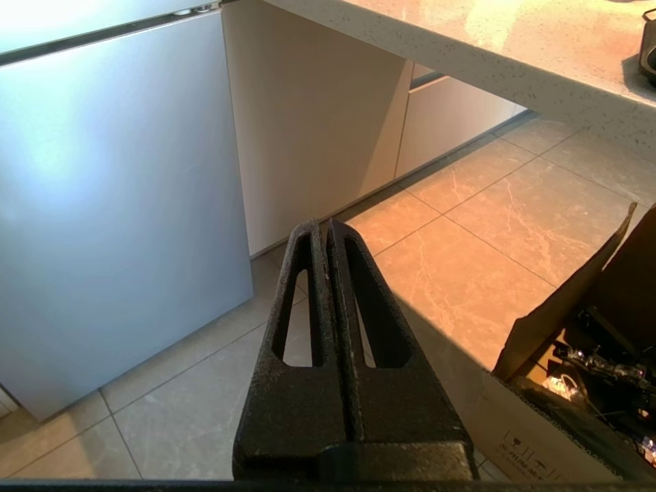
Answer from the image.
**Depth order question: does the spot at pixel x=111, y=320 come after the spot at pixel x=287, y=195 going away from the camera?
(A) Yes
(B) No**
B

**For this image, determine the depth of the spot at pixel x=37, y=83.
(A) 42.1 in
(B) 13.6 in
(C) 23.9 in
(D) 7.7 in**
C

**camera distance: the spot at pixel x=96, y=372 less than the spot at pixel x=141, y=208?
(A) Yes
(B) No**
B

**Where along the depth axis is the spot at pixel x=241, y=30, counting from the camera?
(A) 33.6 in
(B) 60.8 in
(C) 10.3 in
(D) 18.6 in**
A

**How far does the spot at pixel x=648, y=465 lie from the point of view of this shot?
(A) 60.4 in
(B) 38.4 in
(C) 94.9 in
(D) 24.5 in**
B

